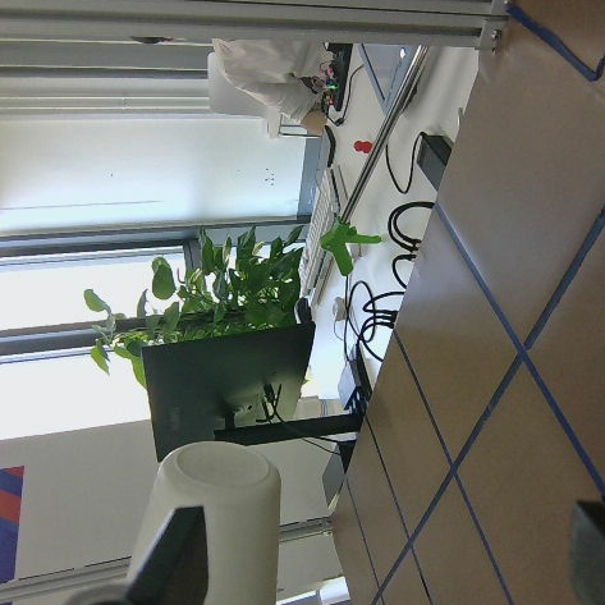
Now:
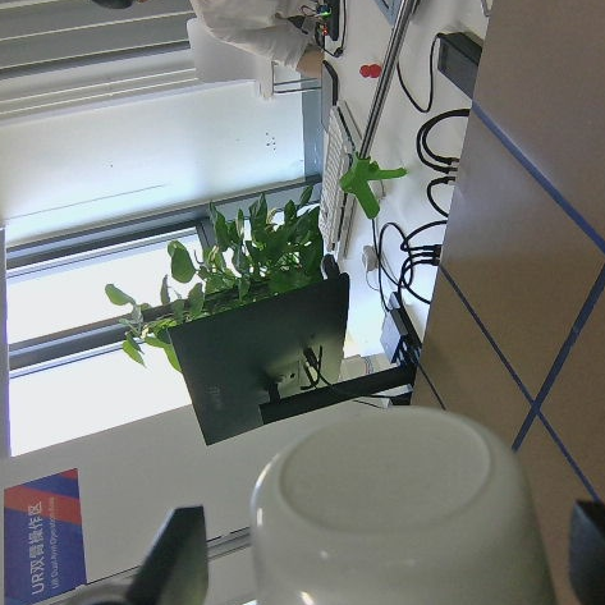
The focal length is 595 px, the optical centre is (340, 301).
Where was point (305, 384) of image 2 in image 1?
[260, 417]
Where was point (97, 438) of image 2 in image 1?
[50, 438]
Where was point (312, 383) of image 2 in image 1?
[267, 417]
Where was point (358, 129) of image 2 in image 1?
[346, 192]
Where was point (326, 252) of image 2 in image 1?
[302, 295]
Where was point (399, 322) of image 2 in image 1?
[356, 374]
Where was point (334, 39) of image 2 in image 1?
[337, 109]
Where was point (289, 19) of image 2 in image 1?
[301, 79]
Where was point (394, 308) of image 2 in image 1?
[354, 360]
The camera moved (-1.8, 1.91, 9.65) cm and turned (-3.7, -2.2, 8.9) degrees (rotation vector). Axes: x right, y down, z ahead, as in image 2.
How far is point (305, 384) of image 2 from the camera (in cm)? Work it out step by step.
Match in image 1: (260, 417)
Lens distortion: small
Corrected for the turn = (260, 417) rotated by (3.7, 2.2, -8.9) degrees = (299, 386)
Shift in x = 299 - 305 = -6 px, too small to triangulate
Estimated depth ≈ 123.5 cm
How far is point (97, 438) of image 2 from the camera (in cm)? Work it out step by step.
Match in image 1: (50, 438)
Lens distortion: small
Corrected for the turn = (50, 438) rotated by (3.7, 2.2, -8.9) degrees = (102, 436)
Shift in x = 102 - 97 = 5 px, too small to triangulate
Estimated depth ≈ 267.0 cm
